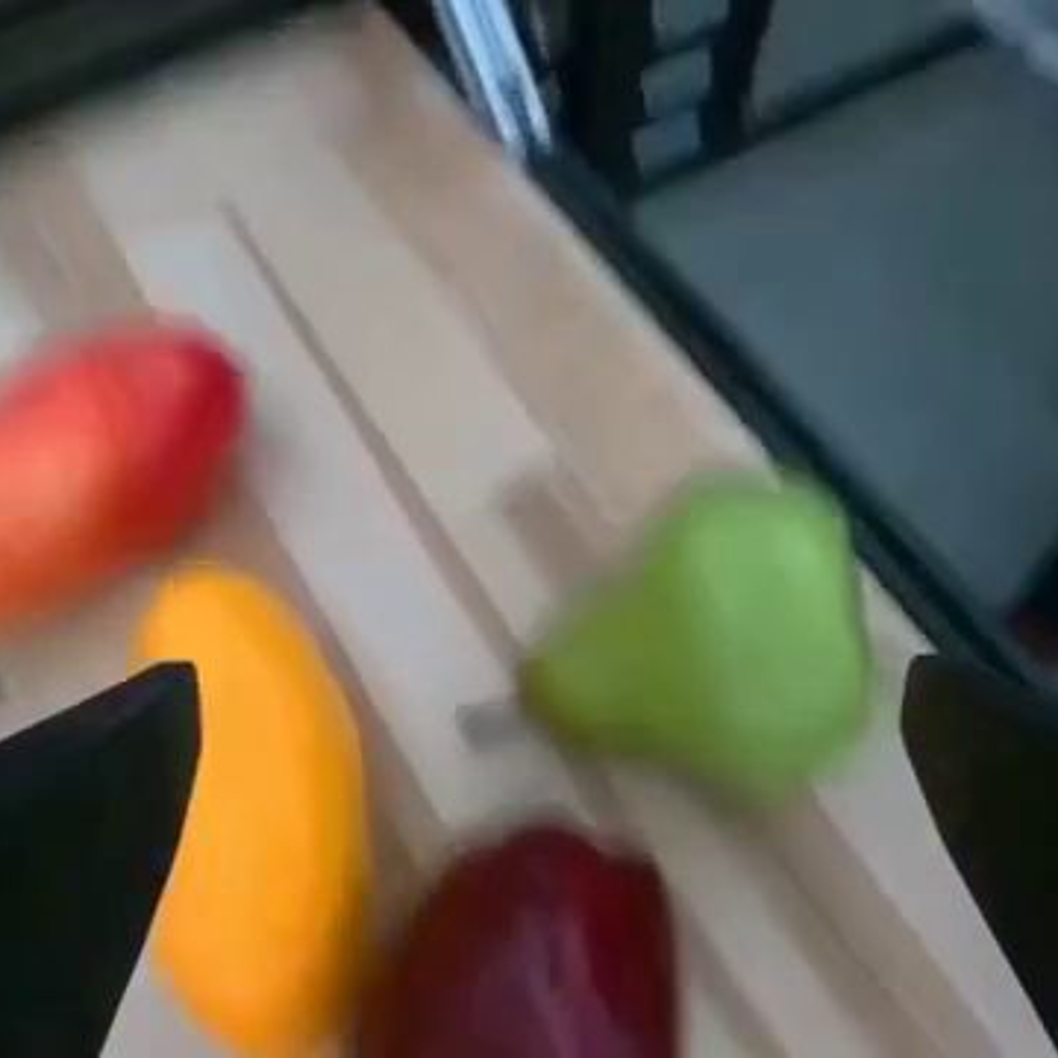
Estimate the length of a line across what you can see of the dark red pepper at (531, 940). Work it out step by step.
Physical size ≈ 5.8 cm
Edge pixels: (395, 940), (674, 940)
Apparent size = 674 − 395 = 279 px
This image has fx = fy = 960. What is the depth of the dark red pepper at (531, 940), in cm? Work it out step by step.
Distance from the camera = focal length × physical size / apparent size = 960 × 5.8 / 279 = 20.0 cm
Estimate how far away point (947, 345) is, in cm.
128.2
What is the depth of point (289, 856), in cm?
20.3
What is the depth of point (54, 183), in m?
0.361
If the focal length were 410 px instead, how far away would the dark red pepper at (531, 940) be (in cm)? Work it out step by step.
Distance from the camera = focal length × physical size / apparent size = 410 × 5.8 / 279 = 8.5 cm
